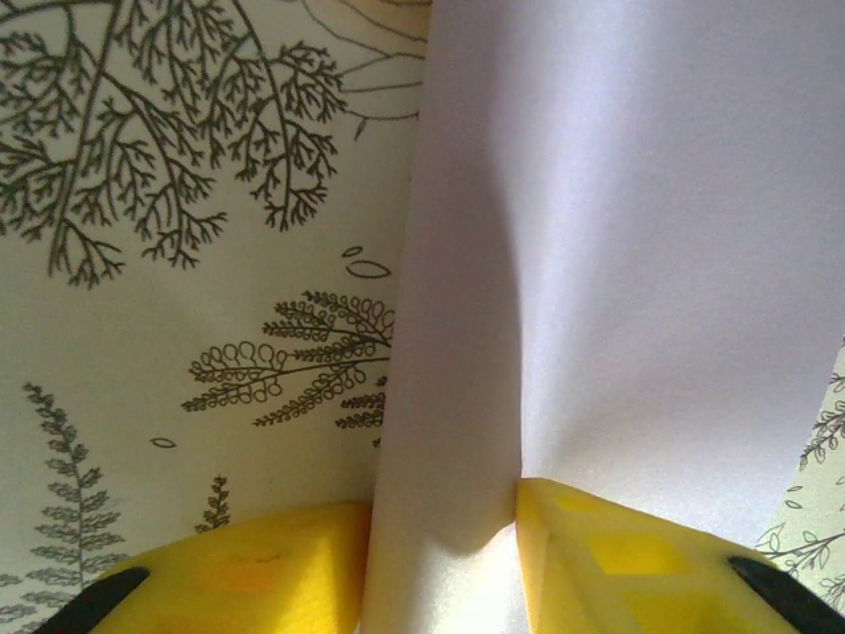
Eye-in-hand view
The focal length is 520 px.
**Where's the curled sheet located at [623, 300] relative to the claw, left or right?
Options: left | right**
right

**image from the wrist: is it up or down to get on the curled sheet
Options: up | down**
up

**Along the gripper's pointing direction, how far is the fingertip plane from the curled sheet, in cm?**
1.0 centimetres

